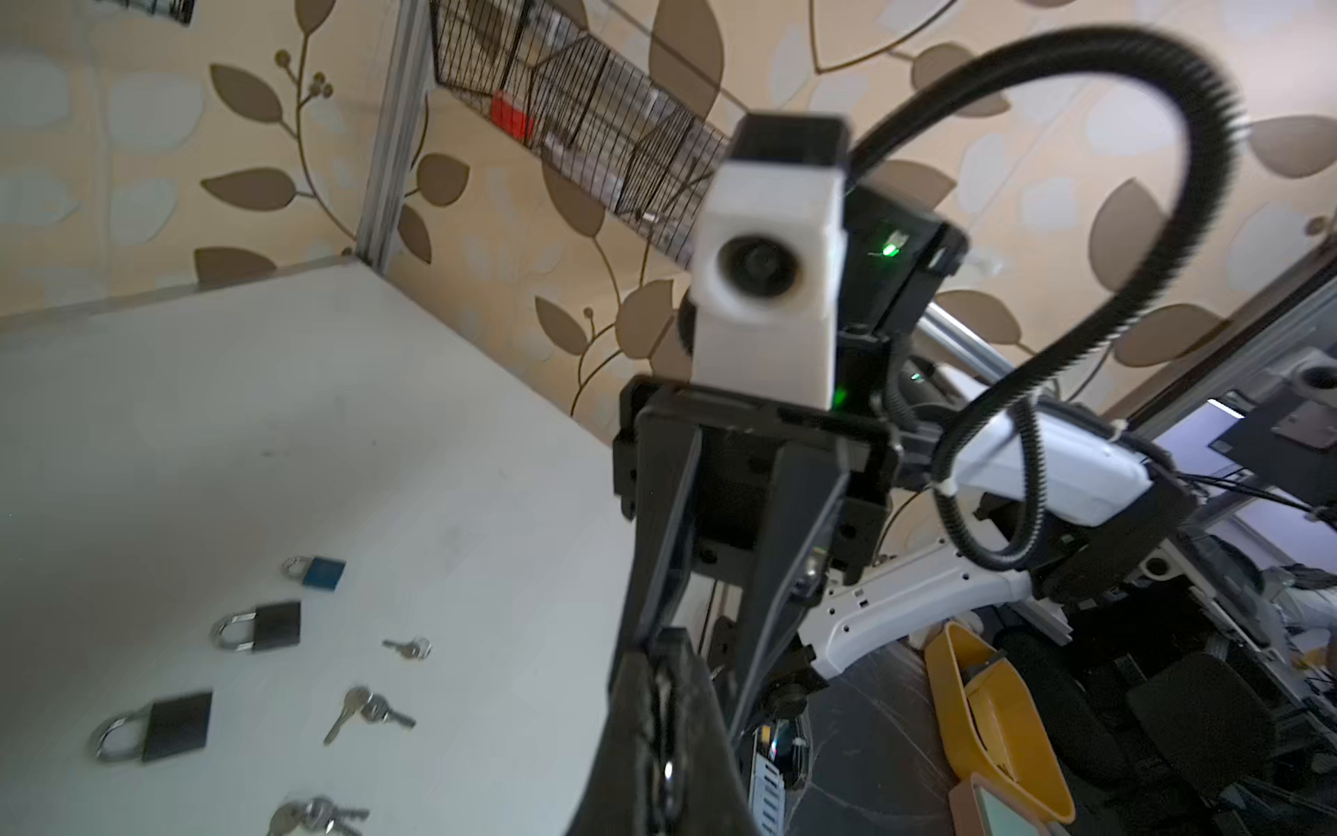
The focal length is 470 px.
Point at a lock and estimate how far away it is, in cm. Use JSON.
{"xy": [276, 631], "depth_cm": 35.8}
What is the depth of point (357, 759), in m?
0.340
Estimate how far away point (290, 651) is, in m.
0.362
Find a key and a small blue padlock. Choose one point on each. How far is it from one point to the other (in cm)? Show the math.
Key: at (359, 694), depth ≈ 36.5 cm
Small blue padlock: at (317, 573), depth ≈ 40.0 cm
Difference across the image ≈ 9.8 cm
Depth difference = 40.0 - 36.5 = 3.5 cm
Total distance = √(difference across the image² + depth difference²) = √(9.8² + 3.5²) = 10.4 cm
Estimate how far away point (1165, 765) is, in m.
2.034
